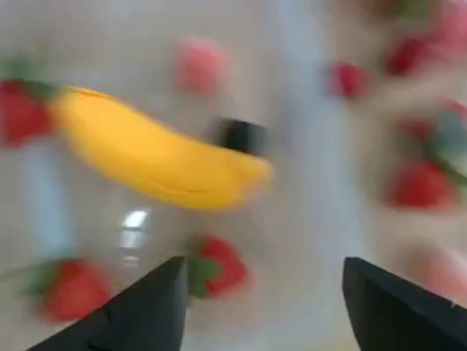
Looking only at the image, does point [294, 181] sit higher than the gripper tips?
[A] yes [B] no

A

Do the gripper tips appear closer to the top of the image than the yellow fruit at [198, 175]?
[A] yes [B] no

B

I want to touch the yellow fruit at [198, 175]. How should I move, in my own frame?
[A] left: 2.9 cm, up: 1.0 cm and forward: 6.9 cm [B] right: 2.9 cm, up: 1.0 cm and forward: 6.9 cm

A

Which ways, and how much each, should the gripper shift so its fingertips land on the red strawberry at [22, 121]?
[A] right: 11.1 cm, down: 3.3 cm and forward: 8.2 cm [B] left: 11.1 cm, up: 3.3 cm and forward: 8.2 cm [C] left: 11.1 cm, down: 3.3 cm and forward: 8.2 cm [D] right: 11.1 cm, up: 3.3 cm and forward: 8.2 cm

B

